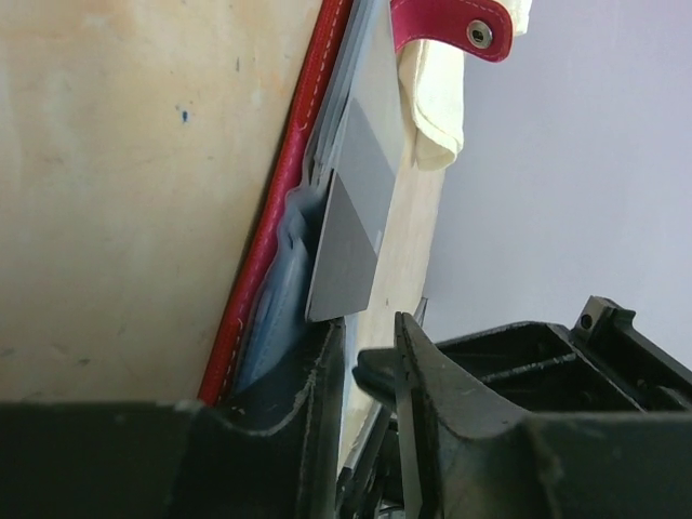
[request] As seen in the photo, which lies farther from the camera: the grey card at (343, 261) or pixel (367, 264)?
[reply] pixel (367, 264)
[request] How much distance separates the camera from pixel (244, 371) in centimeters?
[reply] about 9.7 centimeters
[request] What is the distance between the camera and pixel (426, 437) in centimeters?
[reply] about 6.6 centimeters
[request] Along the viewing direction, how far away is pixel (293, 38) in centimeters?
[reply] about 9.8 centimeters
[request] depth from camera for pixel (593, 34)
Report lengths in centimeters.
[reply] about 53.8 centimeters
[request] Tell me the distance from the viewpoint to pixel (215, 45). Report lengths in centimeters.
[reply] about 7.3 centimeters
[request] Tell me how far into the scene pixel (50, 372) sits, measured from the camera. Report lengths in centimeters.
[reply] about 5.5 centimeters
